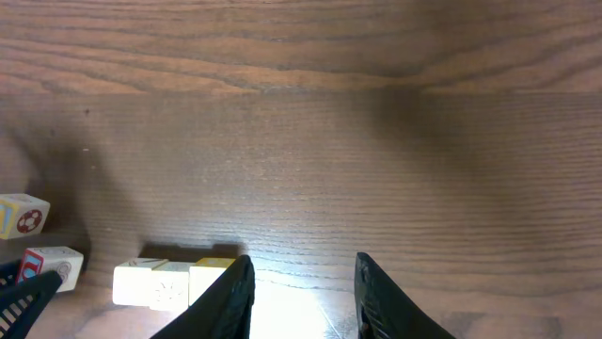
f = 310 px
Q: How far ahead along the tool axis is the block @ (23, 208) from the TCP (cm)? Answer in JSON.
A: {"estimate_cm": 14.2}
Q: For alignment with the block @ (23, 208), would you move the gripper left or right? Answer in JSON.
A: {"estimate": "left"}
